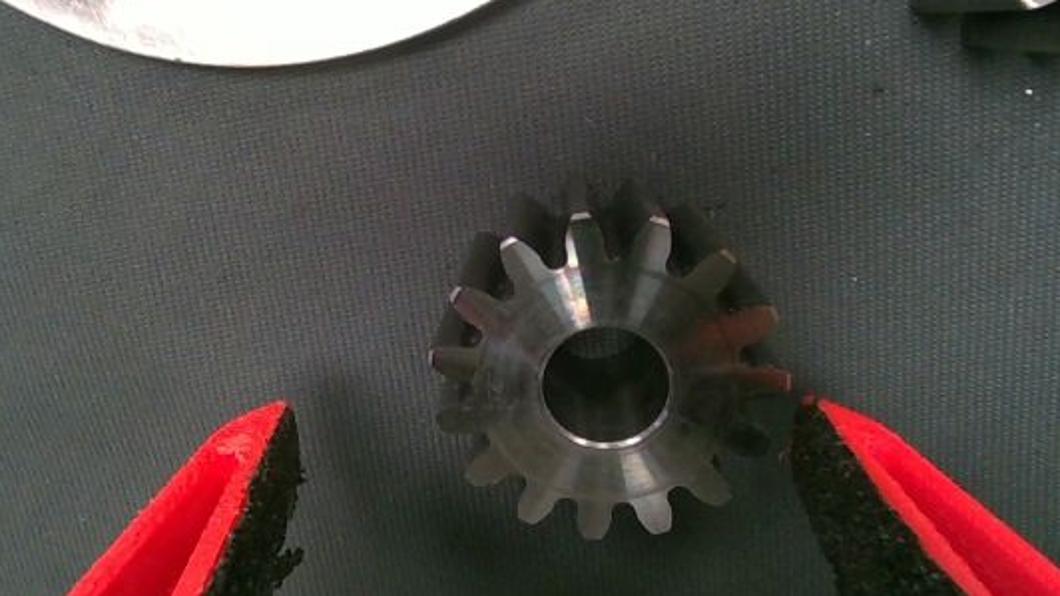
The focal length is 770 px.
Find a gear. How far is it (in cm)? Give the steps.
Position in the image: (600, 361)
Edge pixels: (450, 300), (755, 426)
Span in the image = √((755 − 450)² + (426 − 300)²) = 330 px
True span ≈ 4.0 cm
Depth = focal length × true span / span in the image = 770 × 4.0 / 330 = 9.3 cm
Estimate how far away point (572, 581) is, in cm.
13.5
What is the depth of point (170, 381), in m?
0.131
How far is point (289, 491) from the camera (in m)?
0.090
